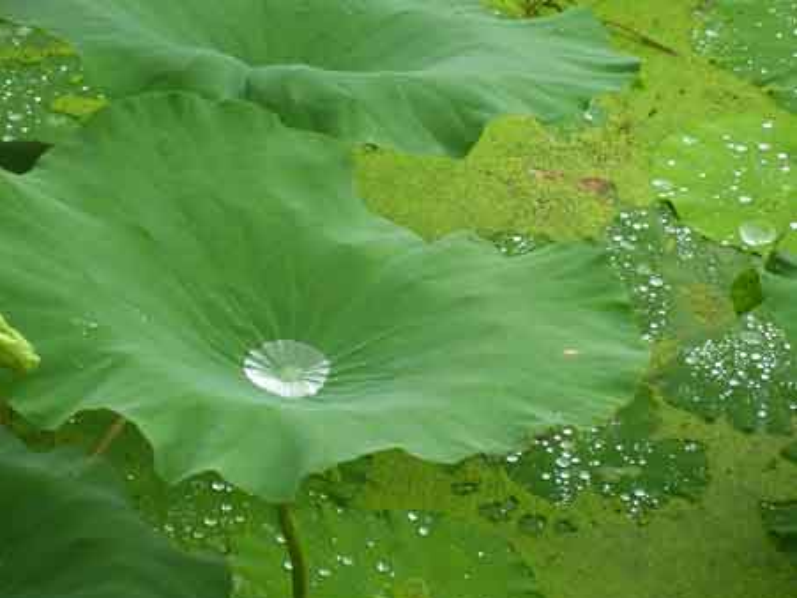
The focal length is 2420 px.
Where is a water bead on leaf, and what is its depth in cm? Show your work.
Location: (287, 368)
Endpoints: (244, 363), (327, 374)
Span in pixels = √((327 - 244)² + (374 - 363)²) = 84 px
Real span ≈ 5.5 cm
Distance from the camera = focal length · real span / span in pixels = 2420 · 5.5 / 84 = 158.5 cm
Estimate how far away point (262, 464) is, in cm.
144.9
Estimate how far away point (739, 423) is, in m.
2.037
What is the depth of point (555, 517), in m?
1.932
